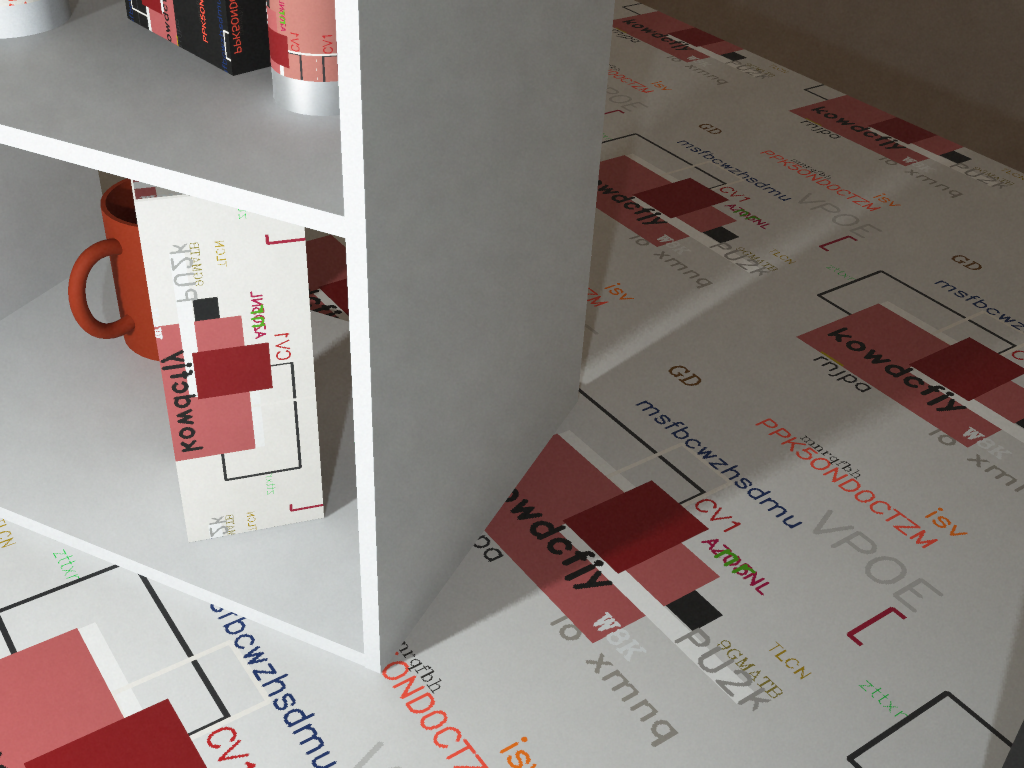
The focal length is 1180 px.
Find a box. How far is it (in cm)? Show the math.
Position in the image: (233, 361)
Edges: (159, 360), (311, 336)
Apparent span = sqrt((311 - 159)^2 + (360 - 336)^2) = 154 px
Physical span: about 7.2 cm
Depth = focal length * physical span / apparent span = 1180 * 7.2 / 154 = 55.2 cm
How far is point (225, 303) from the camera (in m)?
0.55
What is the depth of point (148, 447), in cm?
68.2
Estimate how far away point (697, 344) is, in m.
0.81
